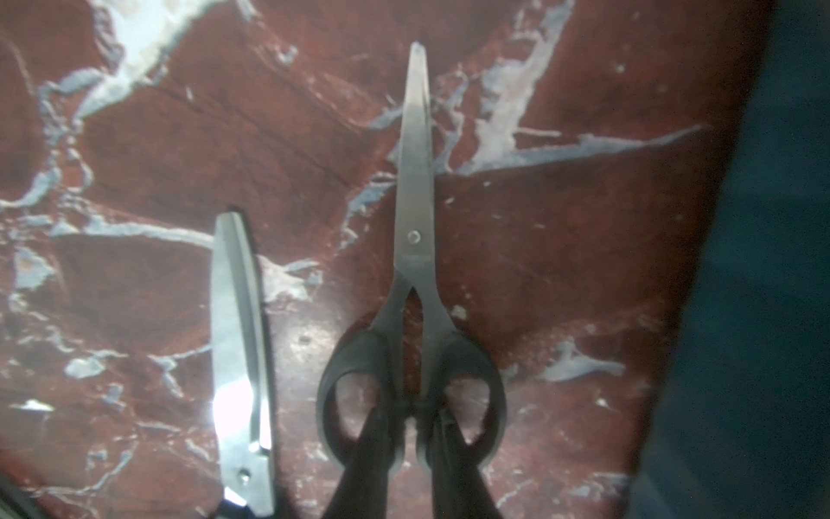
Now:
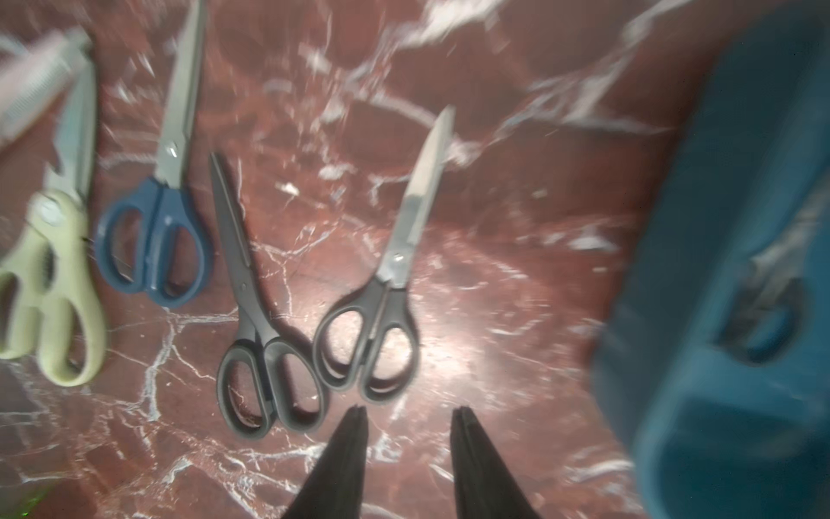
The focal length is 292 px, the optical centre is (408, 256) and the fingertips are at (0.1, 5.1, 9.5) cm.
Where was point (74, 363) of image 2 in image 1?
out of view
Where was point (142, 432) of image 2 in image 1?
out of view
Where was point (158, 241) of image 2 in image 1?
out of view
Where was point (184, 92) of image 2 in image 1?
out of view
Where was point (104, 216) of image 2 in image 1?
out of view
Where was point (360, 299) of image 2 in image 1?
out of view
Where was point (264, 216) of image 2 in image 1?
[22, 451]
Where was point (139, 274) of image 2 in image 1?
out of view
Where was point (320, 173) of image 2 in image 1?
[69, 371]
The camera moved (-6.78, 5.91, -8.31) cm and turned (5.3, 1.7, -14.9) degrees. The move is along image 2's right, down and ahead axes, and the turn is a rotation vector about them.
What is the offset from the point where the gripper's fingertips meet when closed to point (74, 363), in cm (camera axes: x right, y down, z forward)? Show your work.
Same point in image 1: out of view, so can't triangulate
Depth: about 20.7 cm
Right of the camera: about -23.7 cm
Down from the camera: about 7.2 cm
From the fingertips = (right, down, depth) - fingertips = (-23.7, 7.2, 20.7) - (0.1, 5.1, 9.5) = (-23.8, 2.1, 11.2) cm
Between the fingers? no
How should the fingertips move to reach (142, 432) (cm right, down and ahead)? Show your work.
Same point in image 1: out of view, so can't triangulate
Depth: about 21.5 cm
Right of the camera: about -19.6 cm
Down from the camera: about 12.2 cm
From the fingertips = (right, down, depth) - fingertips = (-19.6, 12.2, 21.5) - (0.1, 5.1, 9.5) = (-19.7, 7.1, 12.0) cm
Between the fingers? no
